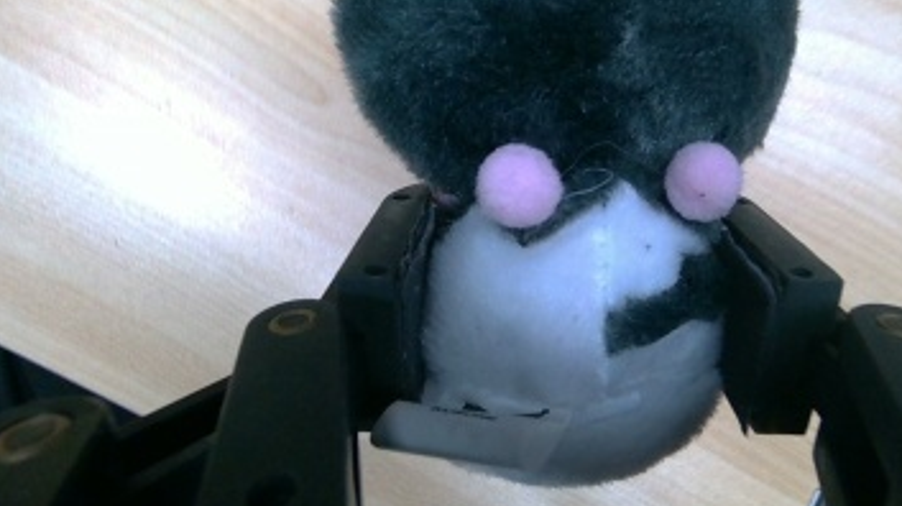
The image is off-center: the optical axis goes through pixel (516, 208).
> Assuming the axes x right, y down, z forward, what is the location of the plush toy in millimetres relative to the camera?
[6, -22, 70]
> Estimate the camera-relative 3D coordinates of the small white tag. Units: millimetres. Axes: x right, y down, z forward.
[-1, 31, 73]
